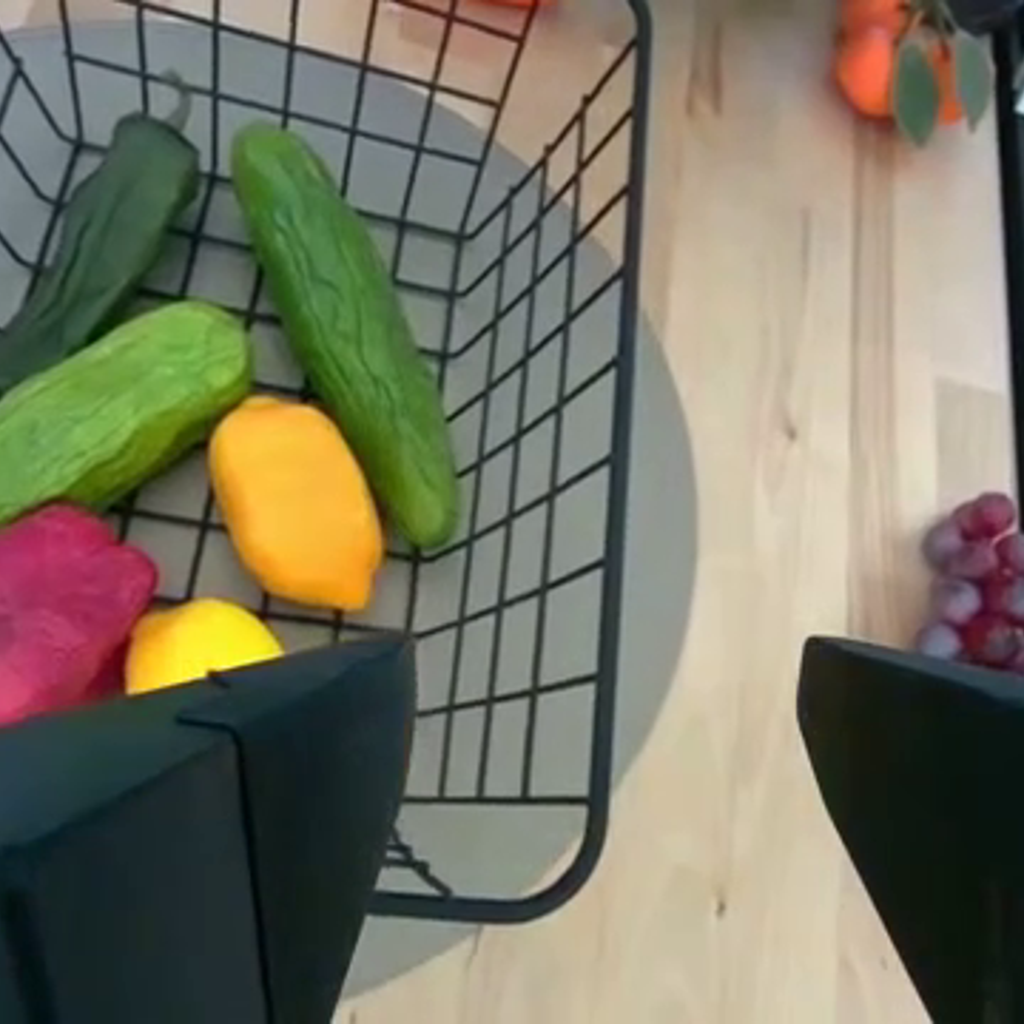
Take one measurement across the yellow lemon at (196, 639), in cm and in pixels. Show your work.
Actual size ≈ 3.9 cm
Edge pixels: (126, 659), (261, 621)
Size in the image = √((261 - 126)² + (659 - 621)²) = 140 px
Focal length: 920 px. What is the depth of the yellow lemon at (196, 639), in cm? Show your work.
Distance = focal length · actual size / size in the image = 920 · 3.9 / 140 = 25.6 cm
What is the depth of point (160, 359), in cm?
29.4
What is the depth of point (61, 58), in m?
0.36
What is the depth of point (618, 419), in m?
0.24
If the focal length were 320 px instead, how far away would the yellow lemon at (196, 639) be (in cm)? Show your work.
Distance = focal length · actual size / size in the image = 320 · 3.9 / 140 = 8.9 cm
